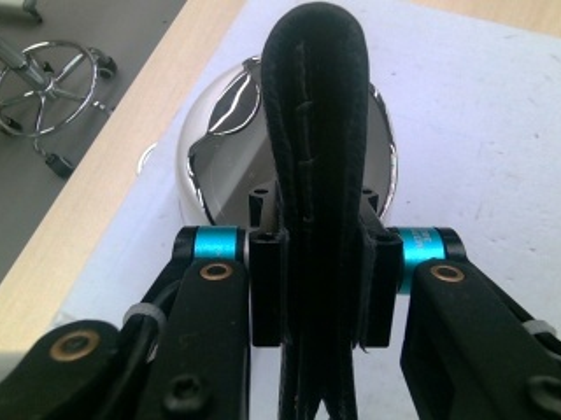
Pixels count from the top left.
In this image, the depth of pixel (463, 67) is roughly 32.7 cm.
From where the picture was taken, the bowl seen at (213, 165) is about 19.6 cm away.
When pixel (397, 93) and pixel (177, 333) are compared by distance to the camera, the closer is pixel (177, 333).
